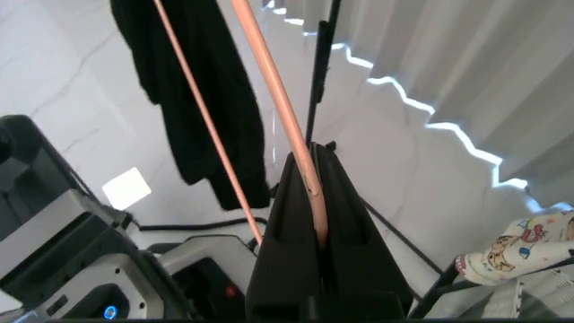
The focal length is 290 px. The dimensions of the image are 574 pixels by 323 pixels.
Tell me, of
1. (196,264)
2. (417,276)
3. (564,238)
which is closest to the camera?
(564,238)

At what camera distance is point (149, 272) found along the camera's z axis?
16.07 inches

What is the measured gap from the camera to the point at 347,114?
5.031 ft

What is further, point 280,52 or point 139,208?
point 280,52

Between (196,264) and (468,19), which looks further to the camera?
(468,19)

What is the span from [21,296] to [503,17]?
1480 mm

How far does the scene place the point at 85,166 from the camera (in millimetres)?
1350

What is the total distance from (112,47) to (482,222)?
7.166 ft

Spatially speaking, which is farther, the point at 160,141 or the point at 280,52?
the point at 280,52

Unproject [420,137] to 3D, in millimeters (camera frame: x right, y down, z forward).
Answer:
(681, -114, 1463)

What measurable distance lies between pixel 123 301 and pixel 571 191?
153.0cm

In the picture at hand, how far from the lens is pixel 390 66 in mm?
1570

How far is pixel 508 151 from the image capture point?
1.295 meters

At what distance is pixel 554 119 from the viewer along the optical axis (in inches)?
42.30

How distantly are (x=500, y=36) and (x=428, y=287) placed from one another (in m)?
0.988

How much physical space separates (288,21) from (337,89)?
643 mm

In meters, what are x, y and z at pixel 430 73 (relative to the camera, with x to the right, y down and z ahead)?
(0.706, -0.423, 1.399)

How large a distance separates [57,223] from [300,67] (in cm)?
149.0

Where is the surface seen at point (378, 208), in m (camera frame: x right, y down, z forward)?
(0.405, 0.212, 1.269)

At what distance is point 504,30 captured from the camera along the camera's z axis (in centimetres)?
104.6

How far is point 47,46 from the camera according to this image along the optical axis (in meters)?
1.753

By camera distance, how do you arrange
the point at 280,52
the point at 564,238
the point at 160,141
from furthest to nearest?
the point at 280,52
the point at 160,141
the point at 564,238

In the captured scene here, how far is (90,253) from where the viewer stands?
0.416 meters
